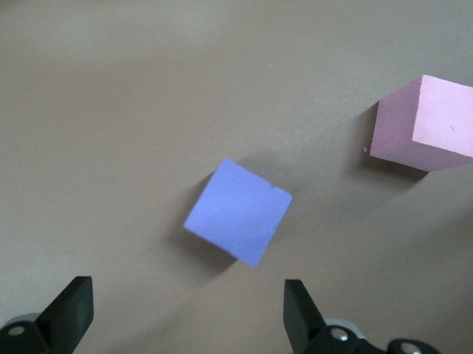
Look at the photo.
Q1. Which direction, right or left, should a viewer glance to move from the pink block at pixel column 426, row 121 over to the purple block at pixel column 237, row 213 in this picture?
A1. left

Q2. To stop the pink block at pixel column 426, row 121 from being pushed sideways into the purple block at pixel column 237, row 213, which side of the pink block at pixel column 426, row 121 should a stopper go on, left or right, as the camera sees it?
A2. left

